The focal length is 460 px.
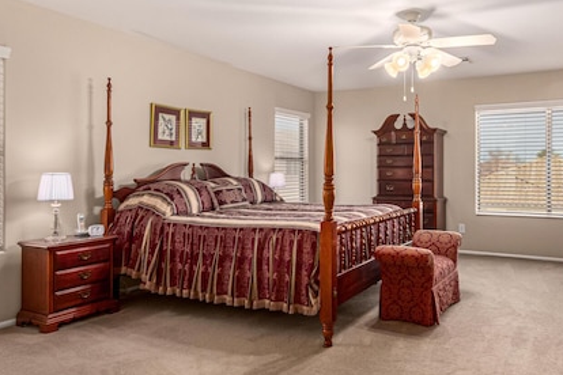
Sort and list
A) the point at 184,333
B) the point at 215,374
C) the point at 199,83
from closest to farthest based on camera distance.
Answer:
the point at 215,374 → the point at 184,333 → the point at 199,83

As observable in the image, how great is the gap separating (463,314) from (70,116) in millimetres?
3844

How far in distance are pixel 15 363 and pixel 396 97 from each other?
5.69 meters

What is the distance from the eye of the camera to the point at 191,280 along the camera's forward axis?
4000 mm

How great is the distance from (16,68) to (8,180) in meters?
0.89

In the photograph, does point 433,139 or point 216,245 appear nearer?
point 216,245

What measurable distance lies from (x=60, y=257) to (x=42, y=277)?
182 mm

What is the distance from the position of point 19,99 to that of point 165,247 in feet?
5.45

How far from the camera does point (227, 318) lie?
157 inches

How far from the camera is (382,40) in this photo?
4.54 m

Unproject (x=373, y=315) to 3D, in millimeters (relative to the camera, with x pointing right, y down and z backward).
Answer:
(783, 1079, -3893)

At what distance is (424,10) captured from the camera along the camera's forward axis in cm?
360

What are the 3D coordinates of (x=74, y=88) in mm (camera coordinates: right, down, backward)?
(-1833, -895, -4364)

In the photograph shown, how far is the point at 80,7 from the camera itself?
4020mm

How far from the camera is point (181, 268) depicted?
4.06 metres

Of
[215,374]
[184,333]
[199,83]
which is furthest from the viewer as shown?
[199,83]

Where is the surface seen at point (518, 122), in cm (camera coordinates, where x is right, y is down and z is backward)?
(332, -90, -605)

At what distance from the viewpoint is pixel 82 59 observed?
4407 mm

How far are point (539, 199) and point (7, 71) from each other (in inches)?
242

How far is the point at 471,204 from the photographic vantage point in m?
6.43

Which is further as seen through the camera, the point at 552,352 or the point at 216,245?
the point at 216,245

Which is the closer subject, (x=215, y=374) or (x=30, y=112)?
(x=215, y=374)

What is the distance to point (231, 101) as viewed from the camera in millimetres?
6063
